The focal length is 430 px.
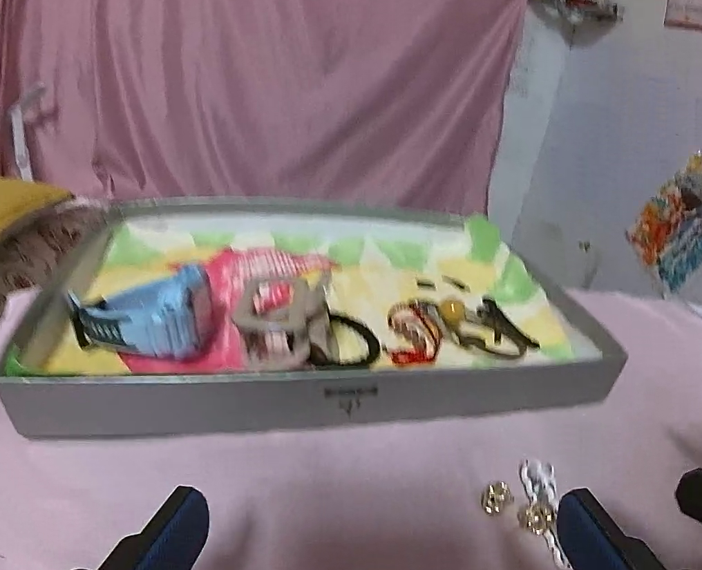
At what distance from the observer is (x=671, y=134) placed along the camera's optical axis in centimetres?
89.4

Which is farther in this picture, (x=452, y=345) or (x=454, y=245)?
(x=454, y=245)

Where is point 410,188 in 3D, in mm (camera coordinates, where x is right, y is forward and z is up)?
(196, 1414, 333)

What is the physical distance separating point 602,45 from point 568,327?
4.603 ft

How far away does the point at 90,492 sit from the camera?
13.6cm

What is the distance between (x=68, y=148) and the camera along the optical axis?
108.5 cm

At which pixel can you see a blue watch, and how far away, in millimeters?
(148, 320), 190 millimeters

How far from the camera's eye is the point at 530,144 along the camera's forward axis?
143.9 cm

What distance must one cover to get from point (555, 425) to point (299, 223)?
0.283m

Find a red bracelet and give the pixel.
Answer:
(414,337)

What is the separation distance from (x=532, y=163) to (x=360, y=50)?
0.765 metres

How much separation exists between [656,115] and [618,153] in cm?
19.4

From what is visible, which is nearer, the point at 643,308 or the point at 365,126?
the point at 643,308

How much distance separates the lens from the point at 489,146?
1.391 meters

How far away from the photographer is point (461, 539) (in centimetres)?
14.3

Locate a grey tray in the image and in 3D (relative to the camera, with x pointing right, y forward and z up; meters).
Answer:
(314,399), at (-0.016, 0.174, -0.048)

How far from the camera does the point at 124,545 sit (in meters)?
0.068

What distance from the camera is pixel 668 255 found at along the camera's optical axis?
92.0 cm

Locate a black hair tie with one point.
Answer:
[349,340]

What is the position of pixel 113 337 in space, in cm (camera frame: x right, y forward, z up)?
(-12.5, 19.7, -2.2)

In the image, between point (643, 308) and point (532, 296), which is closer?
point (532, 296)
